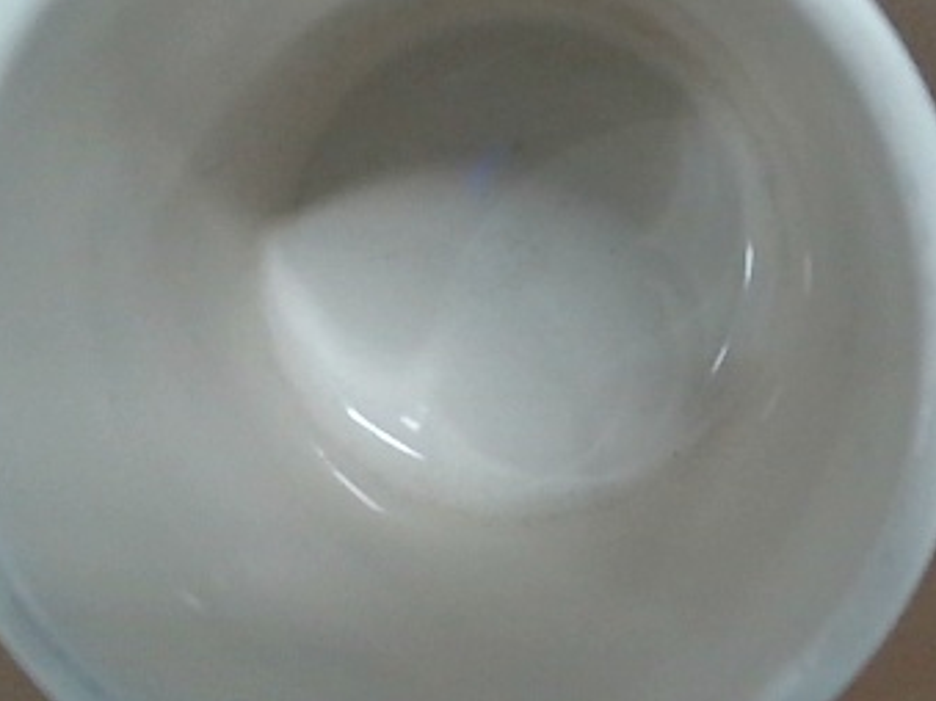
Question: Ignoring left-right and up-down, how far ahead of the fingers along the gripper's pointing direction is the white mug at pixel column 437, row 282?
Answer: 0.6 centimeters in the pointing direction.

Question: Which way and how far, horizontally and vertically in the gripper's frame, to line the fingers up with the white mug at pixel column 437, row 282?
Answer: It's 0.6 centimeters left and 5.7 centimeters up.

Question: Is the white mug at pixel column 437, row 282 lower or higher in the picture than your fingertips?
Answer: In the picture, the white mug at pixel column 437, row 282 appears higher than the fingertips.

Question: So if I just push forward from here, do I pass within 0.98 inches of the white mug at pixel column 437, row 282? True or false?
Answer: False

